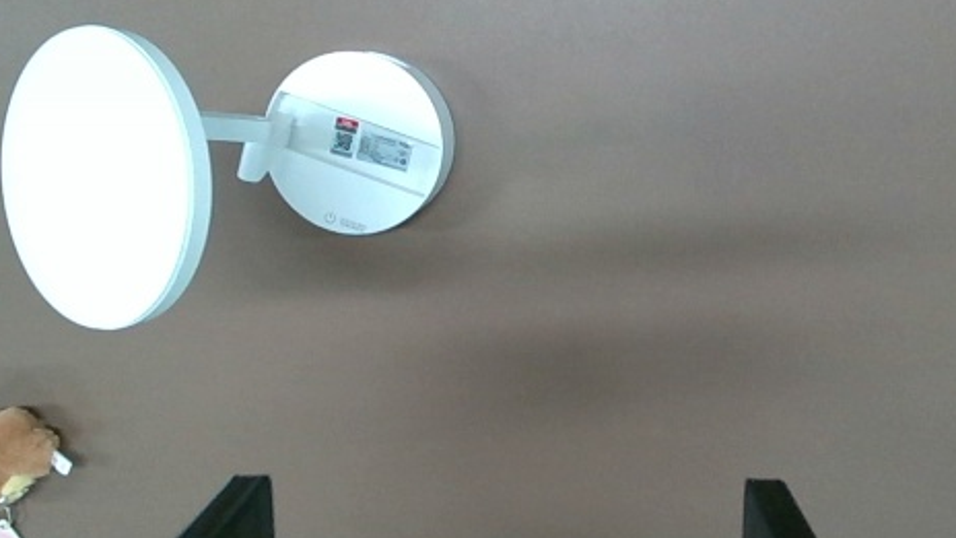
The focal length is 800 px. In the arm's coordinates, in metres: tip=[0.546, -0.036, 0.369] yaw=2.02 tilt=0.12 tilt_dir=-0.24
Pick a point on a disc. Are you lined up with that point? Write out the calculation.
Disc: at (106, 178)
Where the gripper would land: (588, 187)
Gap right in the image ≈ -0.172 m
Gap up in the image ≈ 0.046 m
Image right, in the arm's axes = (cos(yaw), sin(yaw)) = (cos(2.02), sin(2.02)) = (-0.434, 0.901)
Image up, in the arm's axes = (-sin(yaw), cos(yaw)) = (-0.901, -0.434)
Move = gap right · image right + gap up · image up = -0.172 · (-0.434, 0.901) + 0.046 · (-0.901, -0.434) = (0.033, -0.175) m
Target = tip + move = (0.546, -0.036) + (0.033, -0.175) = (0.579, -0.211) m
Length of the move = √(0.033² + (-0.175)²) = 0.178 m
Lined up (within 0.02 m)? 0.178 ≥ 0.02, so no
